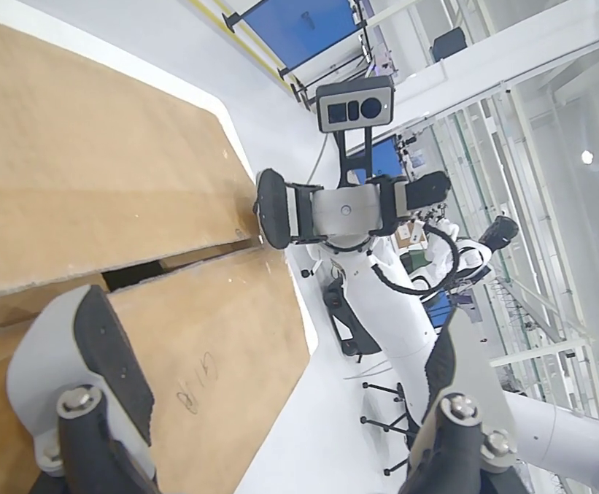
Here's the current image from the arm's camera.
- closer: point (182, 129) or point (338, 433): point (182, 129)
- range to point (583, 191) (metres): 5.88
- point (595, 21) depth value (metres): 3.97
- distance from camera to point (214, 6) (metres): 2.97
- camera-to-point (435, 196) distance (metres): 0.24
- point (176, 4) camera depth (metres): 2.40
